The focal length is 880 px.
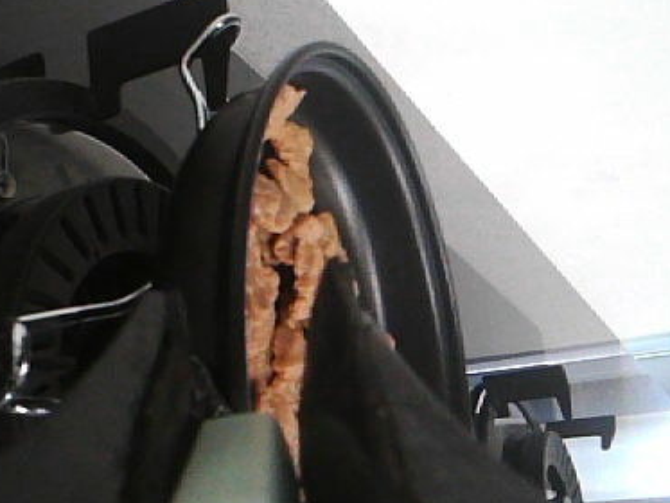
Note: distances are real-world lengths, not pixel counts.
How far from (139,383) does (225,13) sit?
172 millimetres

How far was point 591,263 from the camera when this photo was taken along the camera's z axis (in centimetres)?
95.9

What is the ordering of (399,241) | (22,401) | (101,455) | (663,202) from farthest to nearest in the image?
(663,202), (399,241), (22,401), (101,455)

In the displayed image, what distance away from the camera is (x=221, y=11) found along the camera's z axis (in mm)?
244

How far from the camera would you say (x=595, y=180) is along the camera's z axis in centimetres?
76.0

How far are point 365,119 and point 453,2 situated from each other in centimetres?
25.9

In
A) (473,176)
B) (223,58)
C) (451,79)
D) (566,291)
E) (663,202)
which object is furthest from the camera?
(566,291)

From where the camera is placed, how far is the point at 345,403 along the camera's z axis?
0.102 metres

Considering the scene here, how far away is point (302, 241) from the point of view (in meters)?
0.276

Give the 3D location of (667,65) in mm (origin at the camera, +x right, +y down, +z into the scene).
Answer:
(218, -123, 594)

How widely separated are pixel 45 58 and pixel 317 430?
0.202 meters

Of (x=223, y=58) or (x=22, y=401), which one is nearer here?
(x=22, y=401)

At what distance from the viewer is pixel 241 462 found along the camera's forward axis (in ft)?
0.313

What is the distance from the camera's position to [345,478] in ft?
0.314

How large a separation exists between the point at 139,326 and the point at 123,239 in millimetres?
132

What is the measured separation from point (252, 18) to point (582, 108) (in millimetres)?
313

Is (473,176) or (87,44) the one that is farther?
(473,176)

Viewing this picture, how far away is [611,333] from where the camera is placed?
1.194 meters

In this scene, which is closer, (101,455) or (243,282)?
(101,455)

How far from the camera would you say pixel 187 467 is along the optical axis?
97mm

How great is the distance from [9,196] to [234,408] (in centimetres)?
9.8

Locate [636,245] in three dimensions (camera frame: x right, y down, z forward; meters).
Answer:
(0.297, -0.008, 0.909)

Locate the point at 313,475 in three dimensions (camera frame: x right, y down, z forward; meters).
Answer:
(-0.003, 0.026, 0.109)
